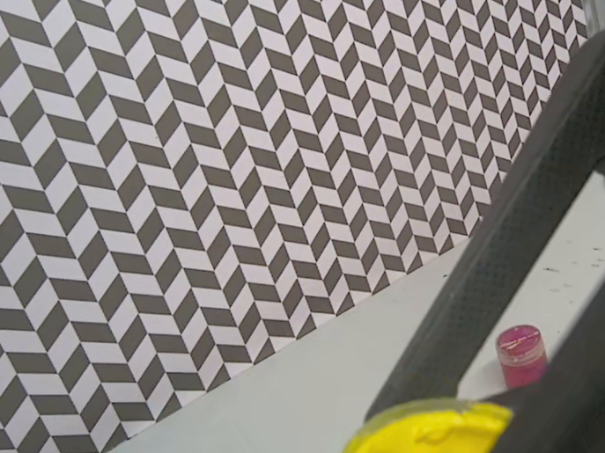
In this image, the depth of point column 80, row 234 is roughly 55.7 centimeters.
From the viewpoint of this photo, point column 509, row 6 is 70.6 centimeters away.
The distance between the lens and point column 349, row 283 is 66.5 centimeters.
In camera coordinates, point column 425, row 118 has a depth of 67.9 centimeters.
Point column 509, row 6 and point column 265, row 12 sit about 32.6 centimeters from each other.
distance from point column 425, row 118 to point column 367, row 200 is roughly 11.8 centimeters
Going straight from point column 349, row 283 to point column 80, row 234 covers 27.0 centimeters.
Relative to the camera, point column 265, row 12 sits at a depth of 58.8 centimeters.
